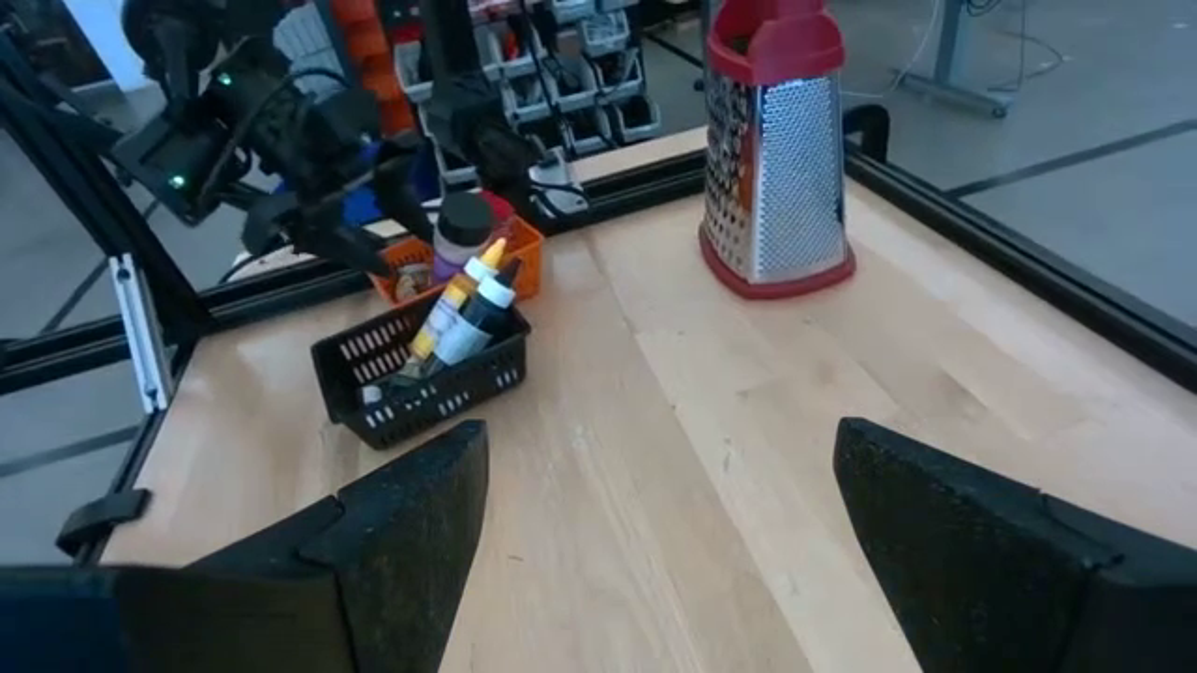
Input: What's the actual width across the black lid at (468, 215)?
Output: Approximately 4.3 cm
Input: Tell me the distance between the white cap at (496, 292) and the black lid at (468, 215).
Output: Approximately 9.1 cm
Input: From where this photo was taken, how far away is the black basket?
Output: Approximately 51.4 cm
